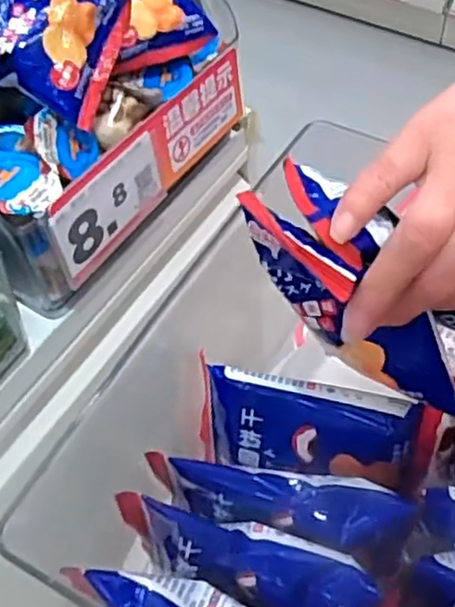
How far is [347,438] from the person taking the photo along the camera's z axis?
1.042 feet

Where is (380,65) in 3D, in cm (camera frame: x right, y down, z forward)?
(30.9, -48.3, 133.6)

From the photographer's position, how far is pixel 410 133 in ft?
0.804

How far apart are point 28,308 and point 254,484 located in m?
0.242

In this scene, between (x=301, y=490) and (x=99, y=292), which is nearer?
(x=301, y=490)

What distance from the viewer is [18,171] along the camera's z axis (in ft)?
1.340

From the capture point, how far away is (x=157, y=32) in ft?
1.441

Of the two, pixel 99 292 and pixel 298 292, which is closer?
pixel 298 292

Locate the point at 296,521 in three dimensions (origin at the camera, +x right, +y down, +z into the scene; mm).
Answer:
(29, 88, 293)

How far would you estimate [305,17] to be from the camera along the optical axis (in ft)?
4.417

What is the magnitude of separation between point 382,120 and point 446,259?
1.211 meters

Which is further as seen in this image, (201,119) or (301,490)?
(201,119)

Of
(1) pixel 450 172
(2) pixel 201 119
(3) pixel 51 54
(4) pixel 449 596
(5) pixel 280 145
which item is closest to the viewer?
(1) pixel 450 172

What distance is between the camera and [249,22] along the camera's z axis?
132.8 centimetres

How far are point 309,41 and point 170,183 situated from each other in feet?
3.202

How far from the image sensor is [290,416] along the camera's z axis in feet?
1.054

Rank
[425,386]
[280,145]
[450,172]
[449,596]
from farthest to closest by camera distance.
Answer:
[280,145] → [425,386] → [449,596] → [450,172]

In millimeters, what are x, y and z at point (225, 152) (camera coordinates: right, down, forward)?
(-2, -126, 567)

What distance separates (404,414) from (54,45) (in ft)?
0.928

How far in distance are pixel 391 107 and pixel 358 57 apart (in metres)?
0.121

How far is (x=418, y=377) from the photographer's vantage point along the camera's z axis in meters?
0.298

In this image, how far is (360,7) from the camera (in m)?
1.309
